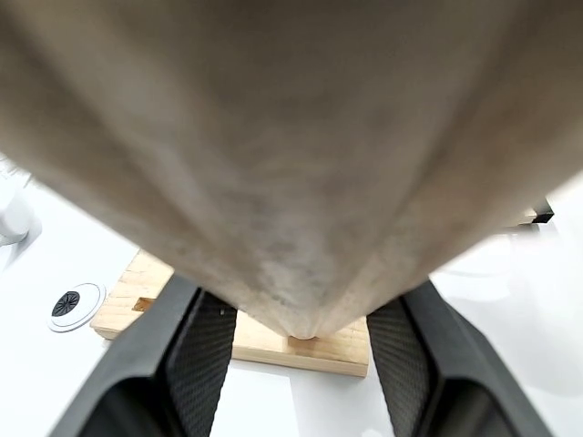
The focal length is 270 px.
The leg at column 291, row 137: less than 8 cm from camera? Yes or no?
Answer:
yes
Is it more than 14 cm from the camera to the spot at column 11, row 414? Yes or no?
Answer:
yes
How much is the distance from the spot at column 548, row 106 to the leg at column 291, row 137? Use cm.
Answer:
Taking depth into account, the spot at column 548, row 106 and the leg at column 291, row 137 are 2.9 cm apart.
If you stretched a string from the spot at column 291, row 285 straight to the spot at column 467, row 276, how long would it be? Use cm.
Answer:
The distance of the spot at column 291, row 285 from the spot at column 467, row 276 is about 23.3 cm.
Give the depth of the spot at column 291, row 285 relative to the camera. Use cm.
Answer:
The spot at column 291, row 285 has a depth from the camera of 6.3 cm.
